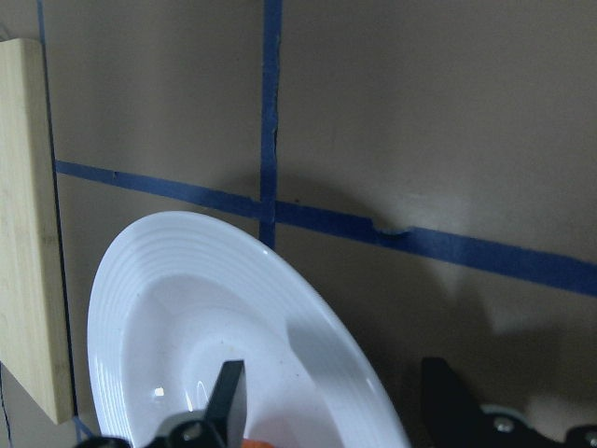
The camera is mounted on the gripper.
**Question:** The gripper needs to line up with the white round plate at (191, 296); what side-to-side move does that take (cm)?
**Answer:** 6.4 left

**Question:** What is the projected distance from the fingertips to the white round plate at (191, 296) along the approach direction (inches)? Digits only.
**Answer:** 1.8

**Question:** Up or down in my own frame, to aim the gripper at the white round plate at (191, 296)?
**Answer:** up

